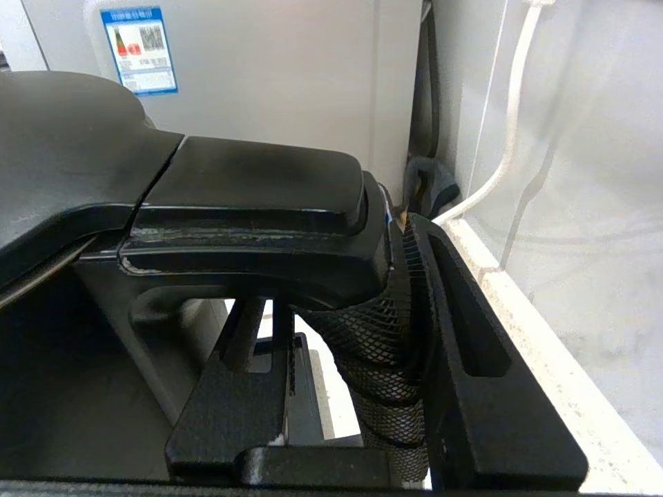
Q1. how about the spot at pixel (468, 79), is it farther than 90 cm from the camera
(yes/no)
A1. No.

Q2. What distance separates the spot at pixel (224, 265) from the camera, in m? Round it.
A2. 0.08

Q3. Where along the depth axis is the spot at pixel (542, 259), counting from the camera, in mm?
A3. 332

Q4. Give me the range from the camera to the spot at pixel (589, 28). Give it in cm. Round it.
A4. 26

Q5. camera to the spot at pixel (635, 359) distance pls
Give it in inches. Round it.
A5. 10

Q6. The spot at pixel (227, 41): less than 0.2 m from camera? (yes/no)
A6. No.

